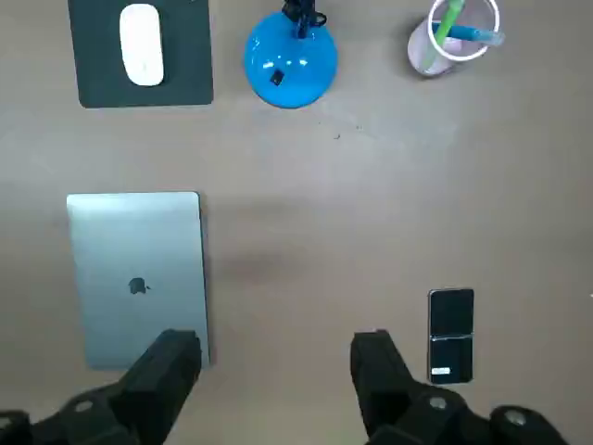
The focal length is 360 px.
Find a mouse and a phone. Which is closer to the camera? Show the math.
Mouse: at (142, 44), depth ≈ 51.8 cm
Phone: at (450, 335), depth ≈ 61.1 cm
Compare the depths: 51.8 < 61.1
Answer: mouse
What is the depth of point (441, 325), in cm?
60.8
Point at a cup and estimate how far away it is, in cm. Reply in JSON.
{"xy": [429, 58], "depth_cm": 49.5}
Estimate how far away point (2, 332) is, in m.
0.61
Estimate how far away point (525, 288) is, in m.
0.60
